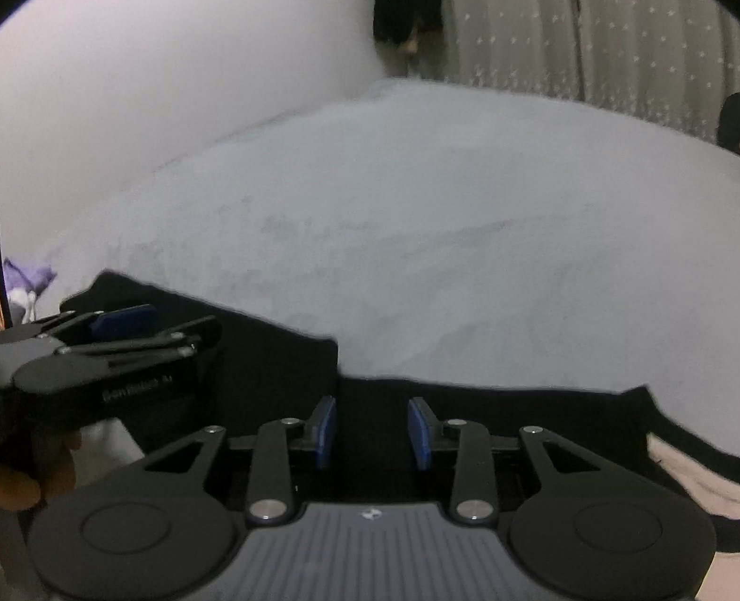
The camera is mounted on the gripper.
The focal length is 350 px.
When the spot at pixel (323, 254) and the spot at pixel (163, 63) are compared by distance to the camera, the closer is the spot at pixel (323, 254).
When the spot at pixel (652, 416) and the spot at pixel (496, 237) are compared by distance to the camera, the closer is the spot at pixel (652, 416).
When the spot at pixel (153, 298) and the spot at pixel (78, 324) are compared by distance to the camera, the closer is the spot at pixel (78, 324).
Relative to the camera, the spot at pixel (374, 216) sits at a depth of 13.8 in.
